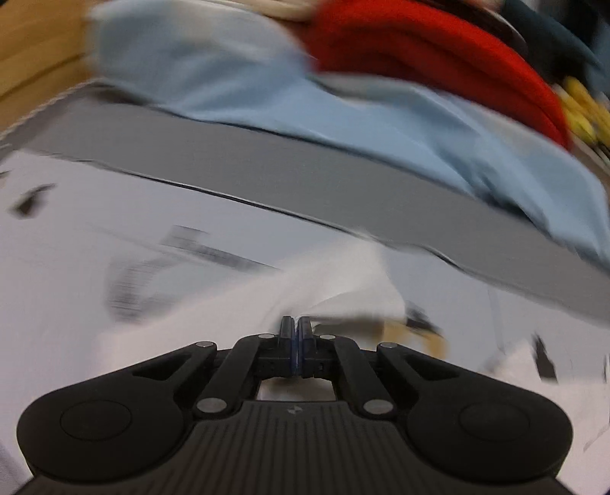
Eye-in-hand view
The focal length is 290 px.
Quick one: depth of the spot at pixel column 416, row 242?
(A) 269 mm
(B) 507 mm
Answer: A
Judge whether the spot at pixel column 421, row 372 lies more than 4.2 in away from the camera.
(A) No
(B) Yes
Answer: A
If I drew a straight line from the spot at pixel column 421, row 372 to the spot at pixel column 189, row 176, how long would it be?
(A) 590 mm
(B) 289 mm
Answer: B
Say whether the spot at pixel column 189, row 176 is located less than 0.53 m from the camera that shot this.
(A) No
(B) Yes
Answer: B
